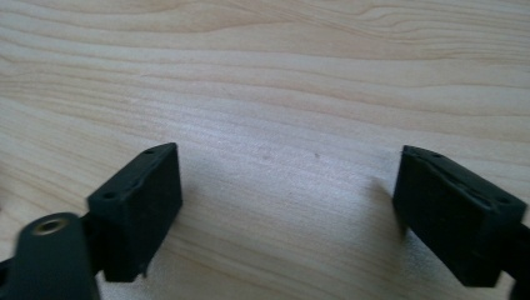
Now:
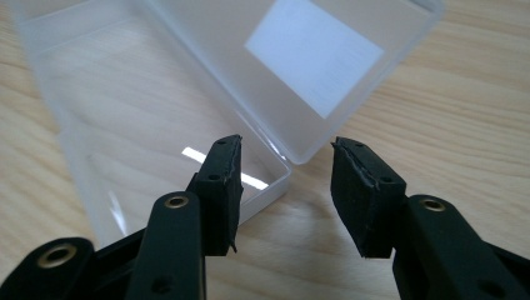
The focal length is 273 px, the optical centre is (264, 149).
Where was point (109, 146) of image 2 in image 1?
out of view
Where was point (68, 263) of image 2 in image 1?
on the gripper
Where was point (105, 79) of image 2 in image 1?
out of view
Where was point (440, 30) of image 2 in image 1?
out of view
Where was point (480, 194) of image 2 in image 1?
out of view
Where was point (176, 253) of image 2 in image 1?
on the gripper
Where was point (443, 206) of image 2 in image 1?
on the gripper
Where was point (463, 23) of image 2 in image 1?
out of view
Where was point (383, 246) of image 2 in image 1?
on the gripper
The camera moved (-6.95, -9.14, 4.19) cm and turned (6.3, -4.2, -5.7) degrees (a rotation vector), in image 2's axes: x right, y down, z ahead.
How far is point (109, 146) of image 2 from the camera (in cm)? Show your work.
Same point in image 1: out of view, so can't triangulate
Depth ~ 13.6 cm
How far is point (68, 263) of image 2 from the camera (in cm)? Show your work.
Same point in image 1: it moves with the camera, so can't triangulate
Depth ~ 5.2 cm
